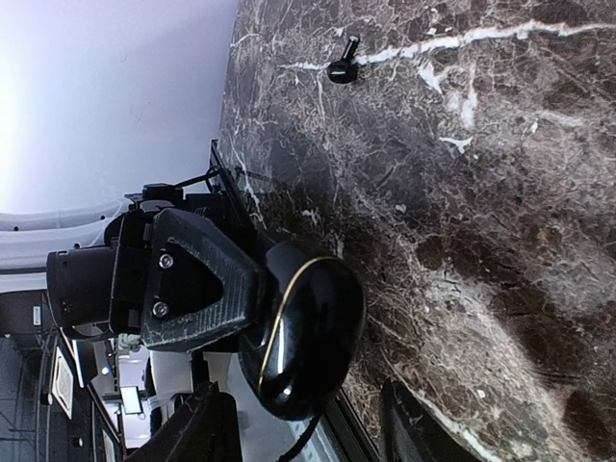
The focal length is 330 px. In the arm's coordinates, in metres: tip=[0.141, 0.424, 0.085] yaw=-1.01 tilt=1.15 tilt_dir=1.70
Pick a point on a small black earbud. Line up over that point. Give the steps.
Small black earbud: at (342, 67)
Where the gripper would land: (300, 399)
Error right in the image ≈ -0.076 m (as if seen from straight overhead; perspective puts the point's pixel right of the landing spot)
Error up in the image ≈ 0.147 m
Image right, in the arm's axes = (cos(yaw), sin(yaw)) = (cos(-1.01), sin(-1.01)) = (0.532, -0.847)
Image up, in the arm's axes = (-sin(yaw), cos(yaw)) = (0.847, 0.532)
Move = error right × image right + error up × image up = -0.076 × (0.532, -0.847) + 0.147 × (0.847, 0.532) = (0.084, 0.143) m
Target = tip + move = (0.141, 0.424) + (0.084, 0.143) = (0.225, 0.567) m
Distance to move = √(0.084² + 0.143²) = 0.166 m
Lined up before moving (within 0.02 m)? 0.166 ≥ 0.02, so no
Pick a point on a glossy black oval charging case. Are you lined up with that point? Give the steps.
Glossy black oval charging case: at (308, 332)
Where the gripper would land: (300, 399)
Error right in the image ≈ 0.010 m
Error up in the image ≈ 0.027 m
Image right, in the arm's axes = (cos(yaw), sin(yaw)) = (cos(-1.01), sin(-1.01)) = (0.532, -0.847)
Image up, in the arm's axes = (-sin(yaw), cos(yaw)) = (0.847, 0.532)
Move = error right × image right + error up × image up = 0.010 × (0.532, -0.847) + 0.027 × (0.847, 0.532) = (0.028, 0.006) m
Target = tip + move = (0.141, 0.424) + (0.028, 0.006) = (0.169, 0.430) m
Distance to move = √(0.028² + 0.006²) = 0.029 m
Lined up (within 0.02 m)? 0.029 ≥ 0.02, so no
